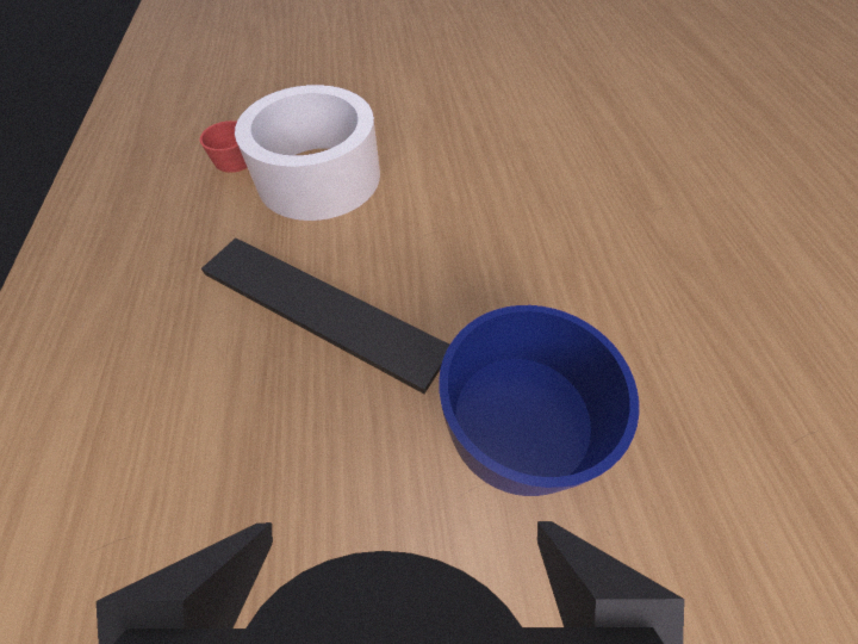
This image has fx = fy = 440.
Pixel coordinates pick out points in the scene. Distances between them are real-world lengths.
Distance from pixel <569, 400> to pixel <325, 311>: 6.1 in
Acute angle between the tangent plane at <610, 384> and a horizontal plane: 83 degrees
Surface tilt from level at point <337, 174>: 90 degrees
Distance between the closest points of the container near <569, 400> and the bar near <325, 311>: 0.5 in
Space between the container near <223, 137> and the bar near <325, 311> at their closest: 3.2 in
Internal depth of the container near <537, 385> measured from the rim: 1.6 in
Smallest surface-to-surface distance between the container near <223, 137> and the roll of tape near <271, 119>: 0.4 in
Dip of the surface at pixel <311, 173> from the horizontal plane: 90 degrees
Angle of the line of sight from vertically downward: 33 degrees
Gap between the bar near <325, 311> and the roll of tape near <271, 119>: 1.5 in
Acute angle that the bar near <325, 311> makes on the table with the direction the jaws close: 31 degrees
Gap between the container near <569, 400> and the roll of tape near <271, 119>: 6.0 in
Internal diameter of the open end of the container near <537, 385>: 3.3 in
